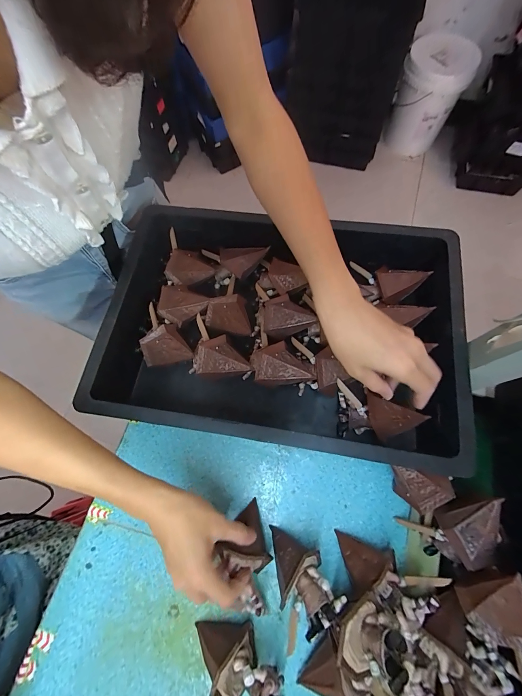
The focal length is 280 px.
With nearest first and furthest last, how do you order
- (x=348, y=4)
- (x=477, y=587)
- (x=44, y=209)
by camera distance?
(x=44, y=209) < (x=477, y=587) < (x=348, y=4)

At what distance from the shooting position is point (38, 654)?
0.33 m

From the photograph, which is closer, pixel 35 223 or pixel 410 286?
pixel 35 223

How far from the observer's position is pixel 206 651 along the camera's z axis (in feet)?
0.99

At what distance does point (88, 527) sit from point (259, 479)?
23.2 cm

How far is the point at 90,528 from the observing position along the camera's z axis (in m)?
0.37

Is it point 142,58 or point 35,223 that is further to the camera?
point 35,223

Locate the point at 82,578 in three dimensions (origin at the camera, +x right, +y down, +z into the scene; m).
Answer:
(-0.223, 0.289, 0.355)

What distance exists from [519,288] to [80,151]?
1628 mm

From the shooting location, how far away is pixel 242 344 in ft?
1.35

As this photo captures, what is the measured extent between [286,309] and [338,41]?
1.40 metres

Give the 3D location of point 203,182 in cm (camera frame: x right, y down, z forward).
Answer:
(-31.5, -90.3, 155.3)

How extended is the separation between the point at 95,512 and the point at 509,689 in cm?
48.6

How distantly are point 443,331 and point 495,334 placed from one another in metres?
0.06

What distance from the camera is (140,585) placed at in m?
0.35

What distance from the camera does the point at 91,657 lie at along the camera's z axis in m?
0.33

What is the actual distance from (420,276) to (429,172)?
4.516 feet

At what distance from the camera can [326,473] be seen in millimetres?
381

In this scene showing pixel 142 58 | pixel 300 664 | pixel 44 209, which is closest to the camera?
pixel 142 58

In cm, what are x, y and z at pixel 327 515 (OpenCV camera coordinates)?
(8.5, 21.5, 36.5)

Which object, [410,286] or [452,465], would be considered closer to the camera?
[452,465]

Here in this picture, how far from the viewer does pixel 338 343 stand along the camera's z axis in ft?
0.91

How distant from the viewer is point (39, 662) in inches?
12.93
